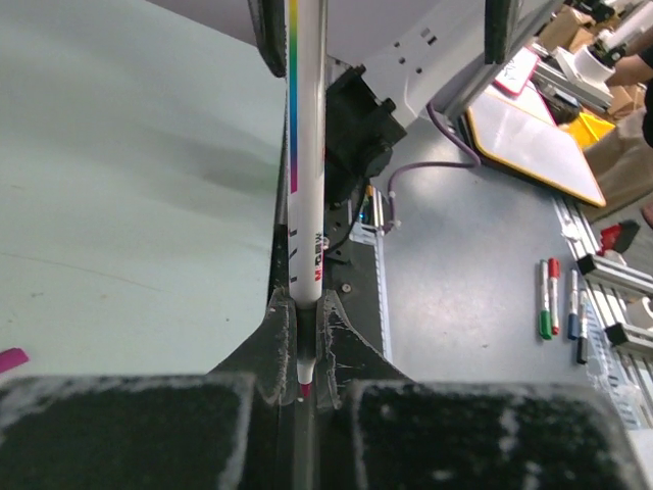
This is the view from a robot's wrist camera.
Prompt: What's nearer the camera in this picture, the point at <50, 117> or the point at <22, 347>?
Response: Depth-wise, of the point at <50, 117> and the point at <22, 347>, the nearer is the point at <22, 347>.

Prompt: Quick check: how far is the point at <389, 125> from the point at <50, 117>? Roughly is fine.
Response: Going straight from the point at <389, 125> to the point at <50, 117> covers 329 mm.

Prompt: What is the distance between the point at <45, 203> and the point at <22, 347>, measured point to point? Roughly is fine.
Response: The distance from the point at <45, 203> to the point at <22, 347> is 129 mm.

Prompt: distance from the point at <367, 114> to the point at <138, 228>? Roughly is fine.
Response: The distance of the point at <367, 114> from the point at <138, 228> is about 235 mm.

